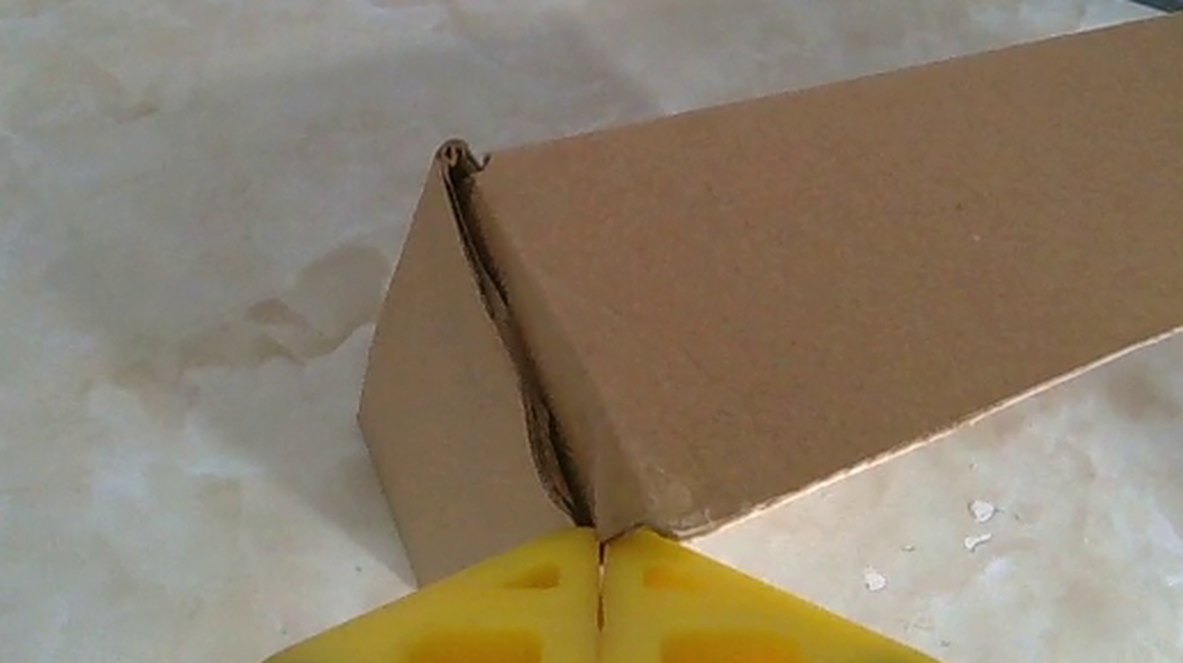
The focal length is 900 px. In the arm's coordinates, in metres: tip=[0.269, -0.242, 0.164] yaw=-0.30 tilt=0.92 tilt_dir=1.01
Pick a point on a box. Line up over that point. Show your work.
Box: pixel (667, 325)
Going straight down, the gripper lands at: (403, 622)
Error right in the picture: about 0.006 m
Error up in the picture: about 0.028 m
Picture right, in the arm's axes = (cos(yaw), sin(yaw)) = (cos(-0.30), sin(-0.30)) = (0.955, -0.296)
Picture up, in the arm's axes = (-sin(yaw), cos(yaw)) = (0.296, 0.955)
Move = error right * picture right + error up * picture up = 0.006 * (0.955, -0.296) + 0.028 * (0.296, 0.955) = (0.014, 0.025) m
New position = tip + move = (0.269, -0.242) + (0.014, 0.025) = (0.283, -0.217) m
Length of the move = sqrt(0.014^2 + 0.025^2) = 0.029 m
Lined up already (within 0.02 m)? 0.029 >= 0.02, so no
